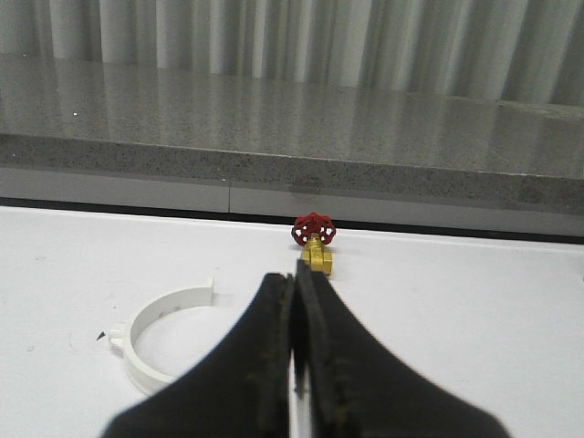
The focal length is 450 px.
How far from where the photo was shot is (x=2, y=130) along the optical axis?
547 mm

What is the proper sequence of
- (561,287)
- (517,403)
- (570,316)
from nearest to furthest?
(517,403) → (570,316) → (561,287)

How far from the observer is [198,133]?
1.990 ft

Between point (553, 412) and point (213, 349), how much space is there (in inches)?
14.10

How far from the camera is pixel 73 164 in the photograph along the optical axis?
0.560 meters

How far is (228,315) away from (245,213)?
0.203m

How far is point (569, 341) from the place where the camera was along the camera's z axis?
0.418 meters

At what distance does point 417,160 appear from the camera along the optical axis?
580mm

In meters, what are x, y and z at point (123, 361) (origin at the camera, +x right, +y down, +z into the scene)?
(-0.133, 0.128, 0.355)

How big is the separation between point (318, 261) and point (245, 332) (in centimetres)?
39.4

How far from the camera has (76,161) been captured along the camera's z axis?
0.558 m

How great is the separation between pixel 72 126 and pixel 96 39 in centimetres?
62.5

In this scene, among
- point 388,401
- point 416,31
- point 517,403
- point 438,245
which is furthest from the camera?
point 416,31

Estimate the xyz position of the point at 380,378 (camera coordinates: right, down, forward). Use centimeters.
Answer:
(1.4, 2.8, 7.0)

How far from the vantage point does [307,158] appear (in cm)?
55.5

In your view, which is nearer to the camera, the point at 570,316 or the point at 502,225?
the point at 570,316

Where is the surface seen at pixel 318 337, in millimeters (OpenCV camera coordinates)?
(5, 27, 86)

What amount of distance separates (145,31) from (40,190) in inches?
24.86

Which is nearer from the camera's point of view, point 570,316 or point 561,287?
point 570,316

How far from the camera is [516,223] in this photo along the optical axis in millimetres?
608

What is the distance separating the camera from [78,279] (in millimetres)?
448

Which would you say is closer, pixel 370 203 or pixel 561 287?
pixel 561 287

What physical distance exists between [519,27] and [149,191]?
3.115 ft
